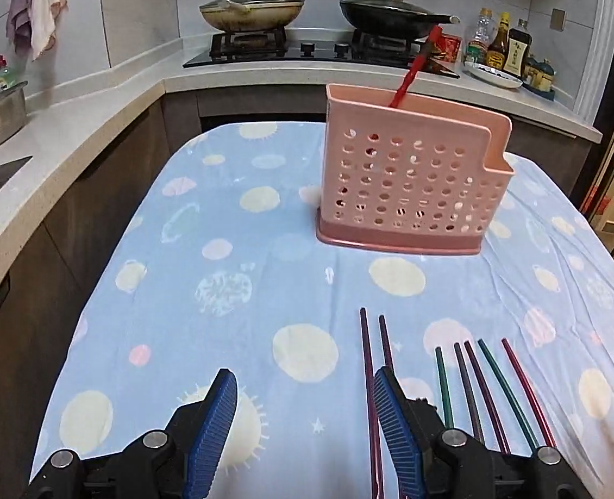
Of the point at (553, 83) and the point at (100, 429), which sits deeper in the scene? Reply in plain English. The point at (553, 83), by depth.
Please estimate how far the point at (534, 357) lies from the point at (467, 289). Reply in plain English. Roughly 3.8 inches.
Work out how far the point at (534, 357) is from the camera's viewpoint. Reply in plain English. 9.5 inches from the camera.
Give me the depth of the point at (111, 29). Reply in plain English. Roughly 24.0 inches.
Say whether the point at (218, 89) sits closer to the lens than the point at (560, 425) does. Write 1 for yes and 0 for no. 0
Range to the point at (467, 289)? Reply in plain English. It's 11.7 inches away.
